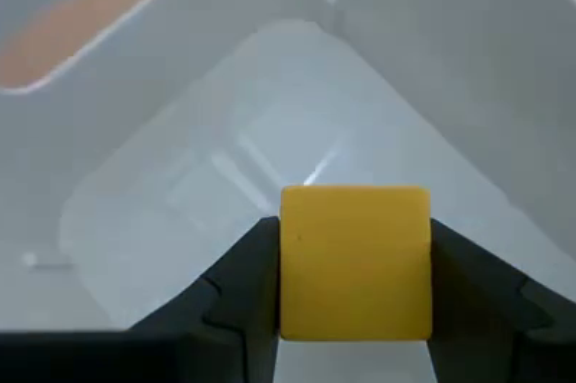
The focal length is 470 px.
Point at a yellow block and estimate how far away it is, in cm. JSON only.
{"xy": [356, 231], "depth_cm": 9.1}
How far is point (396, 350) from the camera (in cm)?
14.6
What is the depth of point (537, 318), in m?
0.061
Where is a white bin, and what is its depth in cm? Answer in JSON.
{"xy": [363, 46], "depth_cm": 16.5}
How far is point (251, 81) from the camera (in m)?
0.167
